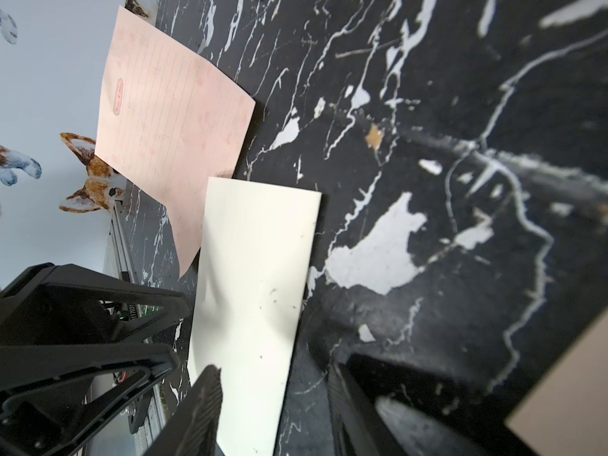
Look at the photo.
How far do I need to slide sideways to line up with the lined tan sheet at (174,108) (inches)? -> left: 3.6 inches
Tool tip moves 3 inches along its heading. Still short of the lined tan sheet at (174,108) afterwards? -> yep
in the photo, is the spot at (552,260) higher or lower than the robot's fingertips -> higher
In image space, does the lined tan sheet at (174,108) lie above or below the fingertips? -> above
